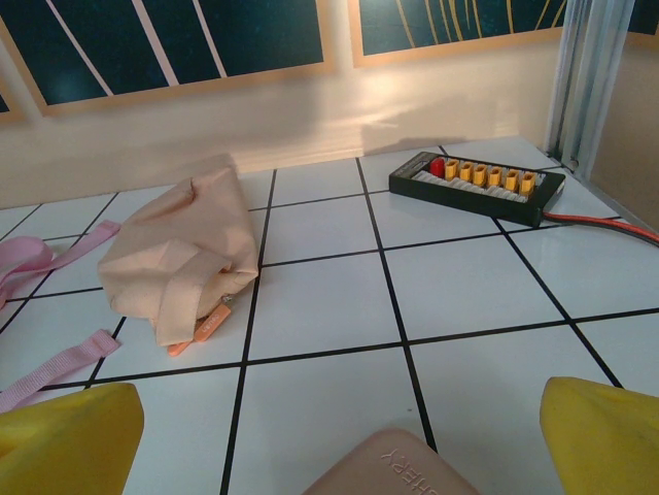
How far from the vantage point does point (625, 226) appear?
299mm

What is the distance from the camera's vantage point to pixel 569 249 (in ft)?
0.977

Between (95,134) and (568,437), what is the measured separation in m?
0.525

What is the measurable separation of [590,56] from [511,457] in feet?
1.355

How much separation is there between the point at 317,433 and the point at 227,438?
0.157 ft

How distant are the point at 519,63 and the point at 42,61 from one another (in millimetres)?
506

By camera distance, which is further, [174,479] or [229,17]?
[229,17]

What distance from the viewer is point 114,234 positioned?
1.359ft

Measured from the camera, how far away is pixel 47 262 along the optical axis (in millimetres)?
374

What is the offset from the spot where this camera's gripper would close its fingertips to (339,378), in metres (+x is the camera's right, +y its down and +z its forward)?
(0.004, 0.038, 0.139)

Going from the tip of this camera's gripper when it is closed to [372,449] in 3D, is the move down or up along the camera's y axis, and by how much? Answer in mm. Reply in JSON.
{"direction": "down", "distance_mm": 46}

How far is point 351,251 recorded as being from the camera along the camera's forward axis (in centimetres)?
33.4

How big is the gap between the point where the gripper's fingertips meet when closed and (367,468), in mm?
83

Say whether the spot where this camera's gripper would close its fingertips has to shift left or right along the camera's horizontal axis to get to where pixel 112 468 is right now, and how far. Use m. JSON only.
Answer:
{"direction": "left", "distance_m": 0.047}

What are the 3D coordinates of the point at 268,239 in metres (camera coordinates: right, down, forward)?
(-0.055, -0.011, 0.366)

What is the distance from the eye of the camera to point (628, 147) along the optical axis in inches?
15.48

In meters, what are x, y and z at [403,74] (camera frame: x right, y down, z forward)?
(0.080, -0.192, 0.440)

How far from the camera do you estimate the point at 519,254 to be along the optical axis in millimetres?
302

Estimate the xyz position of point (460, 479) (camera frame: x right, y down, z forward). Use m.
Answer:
(0.049, 0.085, 0.151)

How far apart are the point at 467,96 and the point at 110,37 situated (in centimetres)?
38.4

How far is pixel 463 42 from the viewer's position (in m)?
0.425

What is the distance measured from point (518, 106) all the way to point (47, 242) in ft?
1.758

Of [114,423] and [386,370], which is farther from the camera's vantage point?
[386,370]

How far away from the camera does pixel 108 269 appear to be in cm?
29.5

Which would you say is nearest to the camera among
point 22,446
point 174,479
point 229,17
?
point 22,446

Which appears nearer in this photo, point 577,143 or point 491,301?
point 491,301

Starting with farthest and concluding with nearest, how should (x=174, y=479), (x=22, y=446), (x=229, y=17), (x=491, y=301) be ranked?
1. (x=229, y=17)
2. (x=491, y=301)
3. (x=174, y=479)
4. (x=22, y=446)
